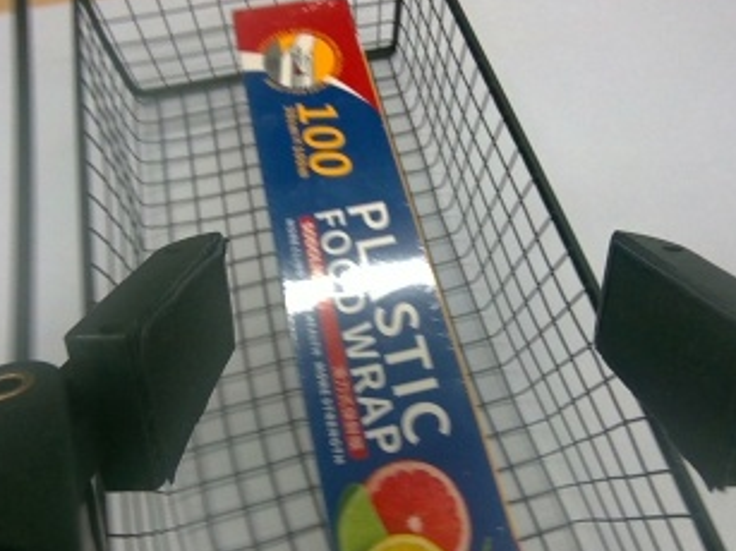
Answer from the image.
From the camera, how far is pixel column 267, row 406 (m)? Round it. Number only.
0.21

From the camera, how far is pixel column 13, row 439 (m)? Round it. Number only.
0.06

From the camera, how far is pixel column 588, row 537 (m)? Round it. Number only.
0.19

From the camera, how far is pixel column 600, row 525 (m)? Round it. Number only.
0.19

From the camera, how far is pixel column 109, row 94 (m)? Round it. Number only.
0.28

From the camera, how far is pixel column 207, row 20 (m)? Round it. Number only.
0.31

